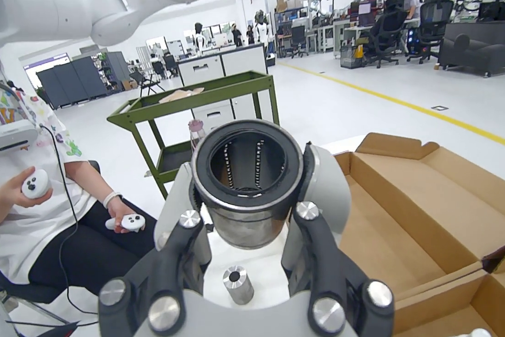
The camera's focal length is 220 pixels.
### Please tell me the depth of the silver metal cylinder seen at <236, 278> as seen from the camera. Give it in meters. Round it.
0.33 m

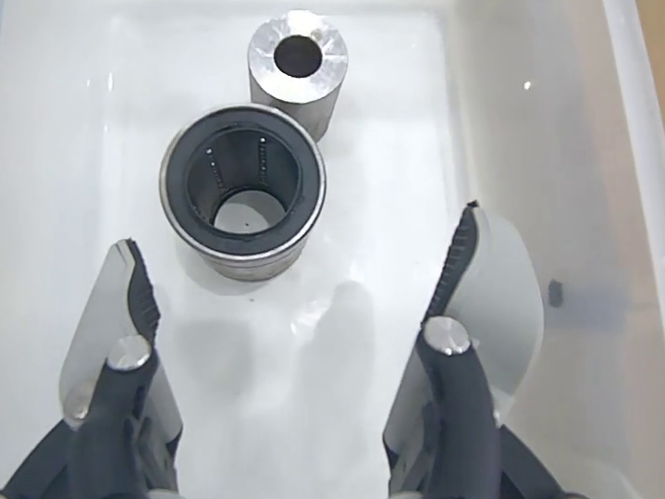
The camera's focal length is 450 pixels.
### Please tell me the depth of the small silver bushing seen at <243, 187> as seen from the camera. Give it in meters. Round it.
0.20 m

